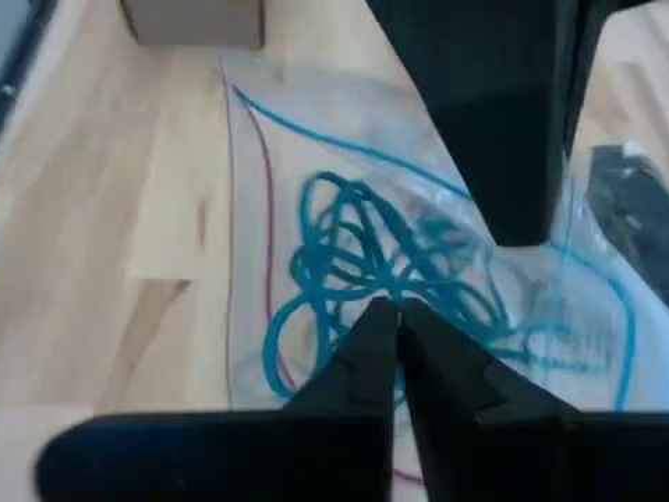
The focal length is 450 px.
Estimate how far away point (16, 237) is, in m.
0.271
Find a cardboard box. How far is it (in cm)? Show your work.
Position in the image: (167, 21)
Edge pixels: (130, 24), (262, 24)
Size in the image = 262 - 130 = 132 px
Real size ≈ 10.1 cm
Distance = focal length · real size / size in the image = 450 · 10.1 / 132 = 34.4 cm
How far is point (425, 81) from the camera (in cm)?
10.3
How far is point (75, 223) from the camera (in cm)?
28.1
